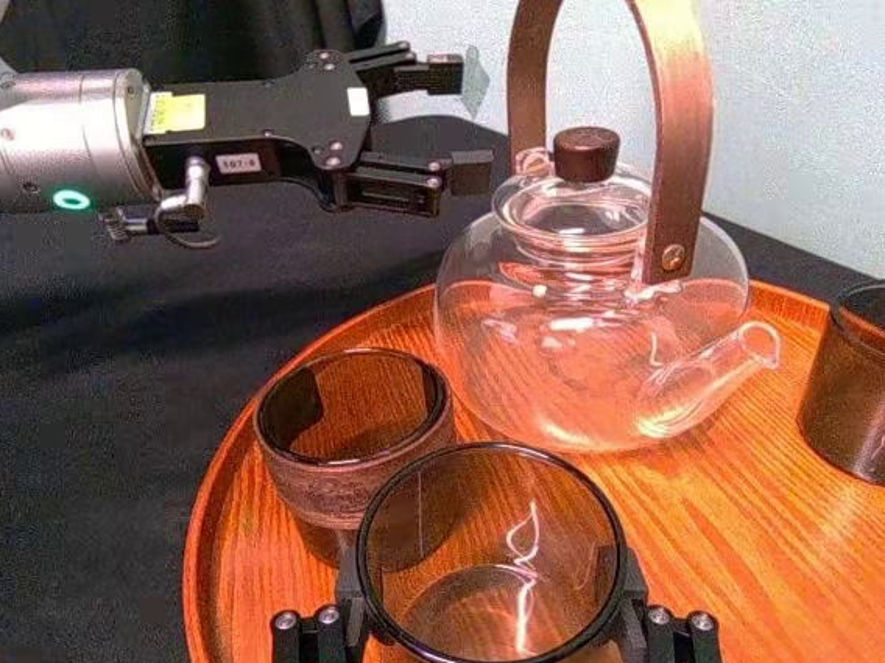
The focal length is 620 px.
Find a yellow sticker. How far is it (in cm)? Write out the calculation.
Location: (172, 112)
Endpoints: (148, 113), (204, 113)
Size in pixels = 204 - 148 = 56 px
Actual size ≈ 2.4 cm
Depth = focal length · actual size / size in pixels = 620 · 2.4 / 56 = 26.6 cm
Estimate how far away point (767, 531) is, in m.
0.233
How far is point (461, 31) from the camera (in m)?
0.705
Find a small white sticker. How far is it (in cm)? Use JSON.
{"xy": [237, 162], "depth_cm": 27.1}
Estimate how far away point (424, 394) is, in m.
0.241
